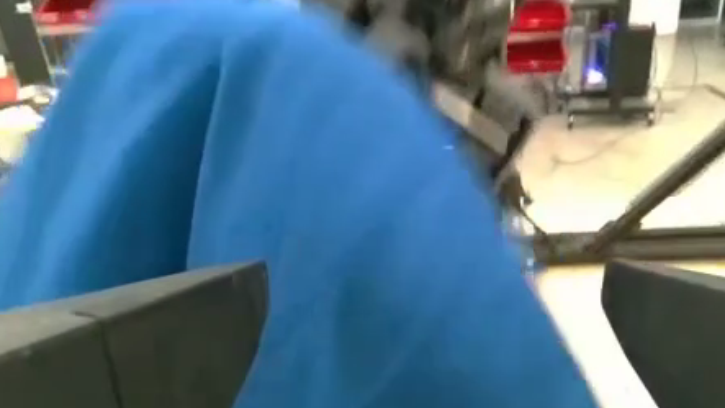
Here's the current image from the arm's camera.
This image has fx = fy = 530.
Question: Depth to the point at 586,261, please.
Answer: 68cm

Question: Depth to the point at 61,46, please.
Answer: 430cm

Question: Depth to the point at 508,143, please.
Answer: 24cm

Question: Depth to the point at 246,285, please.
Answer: 10cm

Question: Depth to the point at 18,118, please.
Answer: 209cm

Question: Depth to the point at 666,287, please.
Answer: 9cm

